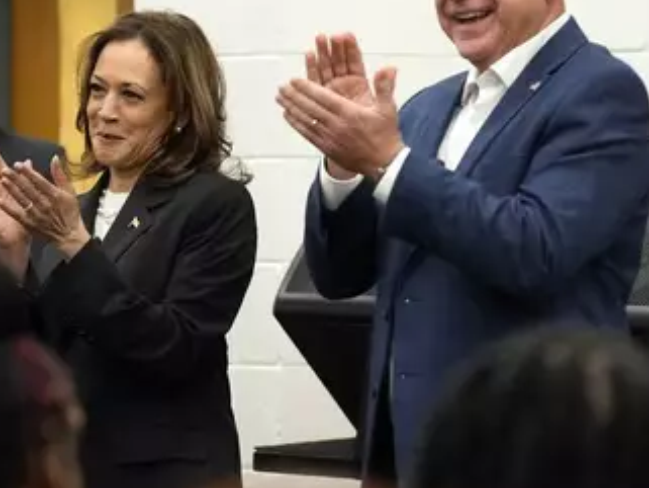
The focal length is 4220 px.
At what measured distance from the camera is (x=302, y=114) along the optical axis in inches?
202

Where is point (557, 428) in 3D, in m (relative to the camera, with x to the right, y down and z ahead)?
(0.15, 0.12, 2.66)

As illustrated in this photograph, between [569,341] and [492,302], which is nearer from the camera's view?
[569,341]

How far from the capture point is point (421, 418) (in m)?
5.22

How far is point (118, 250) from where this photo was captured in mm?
5979

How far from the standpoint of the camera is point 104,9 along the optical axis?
918 centimetres

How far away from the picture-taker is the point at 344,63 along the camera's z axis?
17.3ft

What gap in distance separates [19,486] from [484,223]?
6.50 ft

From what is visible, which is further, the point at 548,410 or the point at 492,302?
the point at 492,302

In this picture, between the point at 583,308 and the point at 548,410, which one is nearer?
the point at 548,410

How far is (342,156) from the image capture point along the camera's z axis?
5.17m

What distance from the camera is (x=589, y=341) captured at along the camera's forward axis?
9.14ft

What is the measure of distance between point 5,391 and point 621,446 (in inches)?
24.0

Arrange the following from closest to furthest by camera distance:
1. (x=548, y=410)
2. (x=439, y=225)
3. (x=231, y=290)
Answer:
(x=548, y=410) → (x=439, y=225) → (x=231, y=290)

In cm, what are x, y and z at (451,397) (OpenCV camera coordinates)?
(8, 10, 278)

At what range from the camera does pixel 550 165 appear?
5198mm

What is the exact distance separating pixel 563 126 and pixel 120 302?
76 centimetres

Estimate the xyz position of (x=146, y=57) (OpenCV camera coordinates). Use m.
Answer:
(-0.26, -0.27, 6.11)

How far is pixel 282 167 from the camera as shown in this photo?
7841mm

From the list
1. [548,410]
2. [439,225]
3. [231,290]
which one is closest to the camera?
[548,410]

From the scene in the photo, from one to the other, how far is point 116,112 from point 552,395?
339 centimetres

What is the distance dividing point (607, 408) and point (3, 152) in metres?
4.95

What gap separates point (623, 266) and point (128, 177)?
107 centimetres
